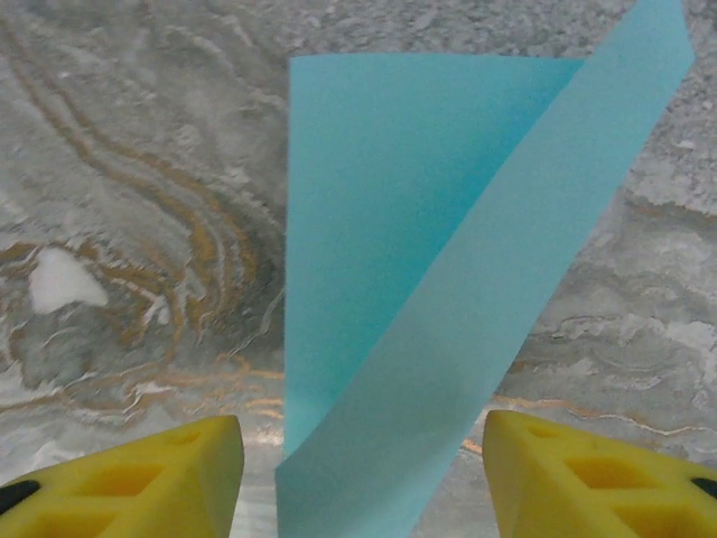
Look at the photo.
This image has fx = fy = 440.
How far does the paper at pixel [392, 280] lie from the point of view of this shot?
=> roughly 105 mm
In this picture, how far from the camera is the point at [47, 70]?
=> roughly 107 mm
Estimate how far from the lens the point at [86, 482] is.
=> roughly 66 mm
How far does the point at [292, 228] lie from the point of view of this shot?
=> roughly 111 mm
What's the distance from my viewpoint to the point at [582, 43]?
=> roughly 98 mm
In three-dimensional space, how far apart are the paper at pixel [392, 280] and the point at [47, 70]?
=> roughly 100 mm
